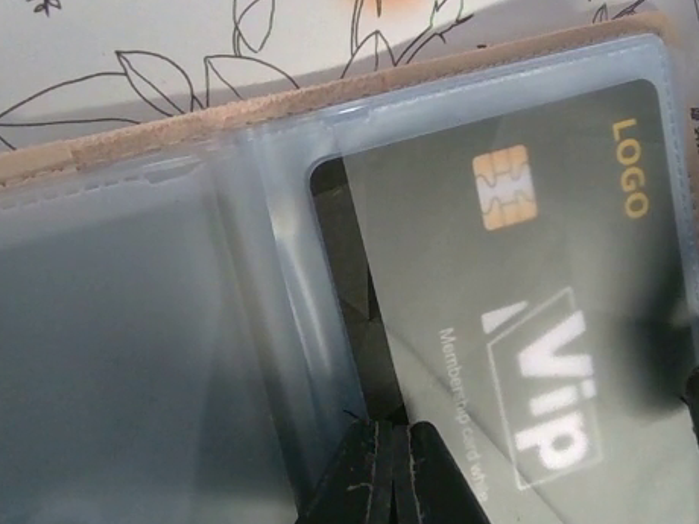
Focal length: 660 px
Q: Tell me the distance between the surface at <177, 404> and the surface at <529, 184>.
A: 5.7 centimetres
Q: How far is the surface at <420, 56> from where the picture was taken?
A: 9.8 centimetres
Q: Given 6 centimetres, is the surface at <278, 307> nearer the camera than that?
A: no
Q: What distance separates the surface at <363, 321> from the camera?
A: 9.1 centimetres
